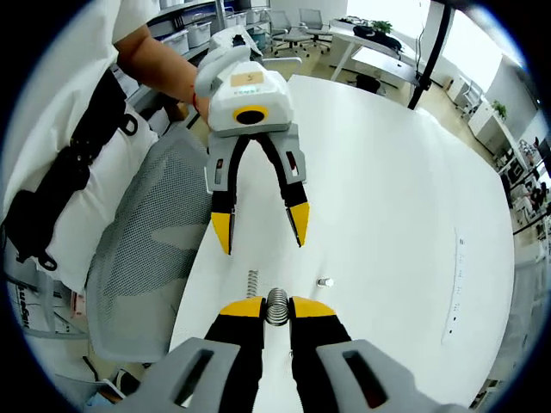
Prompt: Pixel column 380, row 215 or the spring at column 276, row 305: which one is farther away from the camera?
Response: Pixel column 380, row 215, by depth.

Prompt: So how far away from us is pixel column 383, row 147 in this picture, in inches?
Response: That's 15.2 inches.

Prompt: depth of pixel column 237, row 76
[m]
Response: Looks like 0.107 metres.

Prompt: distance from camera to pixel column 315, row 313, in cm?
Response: Close to 8.5 centimetres.

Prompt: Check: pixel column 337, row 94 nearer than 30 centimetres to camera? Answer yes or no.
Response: No

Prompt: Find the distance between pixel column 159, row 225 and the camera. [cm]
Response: It's 27.3 centimetres away.

